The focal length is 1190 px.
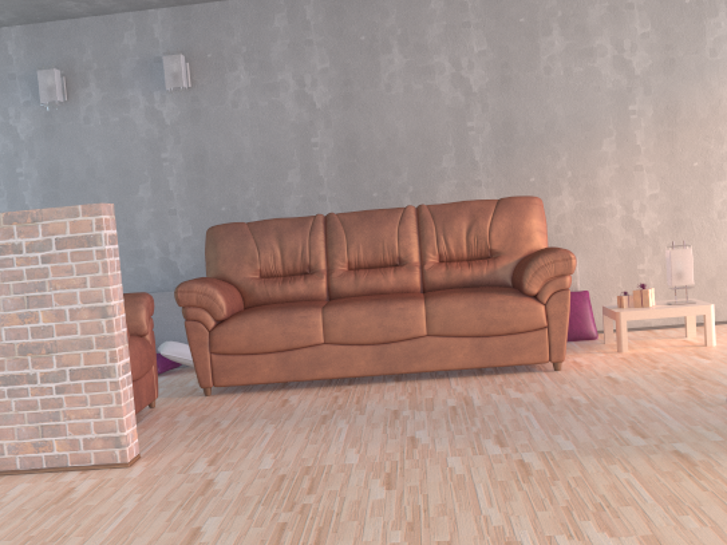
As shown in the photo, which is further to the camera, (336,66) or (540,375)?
(336,66)

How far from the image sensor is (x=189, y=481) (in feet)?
14.1

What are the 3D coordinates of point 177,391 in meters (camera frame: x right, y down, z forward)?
(-1.09, 0.70, 6.89)

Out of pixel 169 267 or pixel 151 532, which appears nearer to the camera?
pixel 151 532

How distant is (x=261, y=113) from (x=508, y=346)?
8.93 feet

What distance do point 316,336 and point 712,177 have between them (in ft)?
10.4

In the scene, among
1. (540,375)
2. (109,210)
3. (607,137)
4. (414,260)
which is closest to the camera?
(109,210)

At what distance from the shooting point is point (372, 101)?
8185mm

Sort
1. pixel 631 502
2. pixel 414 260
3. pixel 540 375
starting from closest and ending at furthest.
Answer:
pixel 631 502 → pixel 540 375 → pixel 414 260

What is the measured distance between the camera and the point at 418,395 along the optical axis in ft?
19.7

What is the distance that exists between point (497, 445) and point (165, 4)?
470 cm

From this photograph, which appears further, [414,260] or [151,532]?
[414,260]

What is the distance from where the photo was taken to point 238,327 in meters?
6.52

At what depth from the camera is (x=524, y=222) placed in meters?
7.18

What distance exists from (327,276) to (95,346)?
2810mm

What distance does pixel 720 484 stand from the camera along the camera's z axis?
3.71m

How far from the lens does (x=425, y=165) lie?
8.19 meters

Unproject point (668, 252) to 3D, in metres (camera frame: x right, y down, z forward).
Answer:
(1.79, -0.11, 7.25)

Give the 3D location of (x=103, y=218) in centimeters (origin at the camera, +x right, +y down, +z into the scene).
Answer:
(-102, -21, 462)

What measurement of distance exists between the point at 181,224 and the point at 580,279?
108 inches

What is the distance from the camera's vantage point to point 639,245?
26.8ft

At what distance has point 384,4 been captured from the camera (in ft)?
26.8

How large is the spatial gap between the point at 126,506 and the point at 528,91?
501 cm
